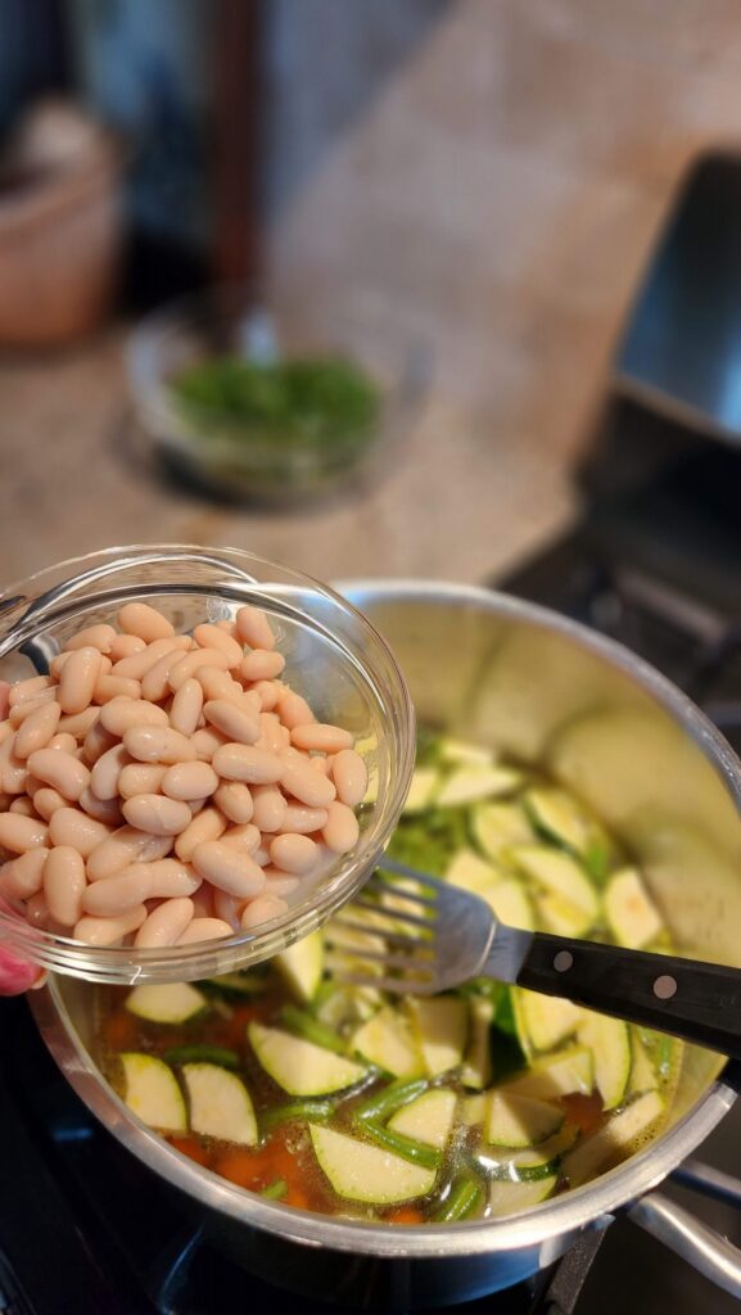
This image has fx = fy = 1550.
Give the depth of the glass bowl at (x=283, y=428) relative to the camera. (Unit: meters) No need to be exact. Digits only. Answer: 0.90
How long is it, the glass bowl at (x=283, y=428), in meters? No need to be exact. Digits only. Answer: 0.17
